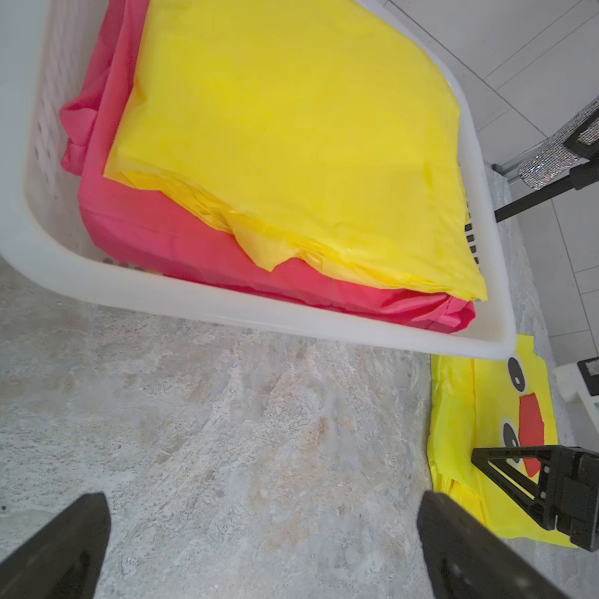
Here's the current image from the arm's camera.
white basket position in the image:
2,197
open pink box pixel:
not in frame
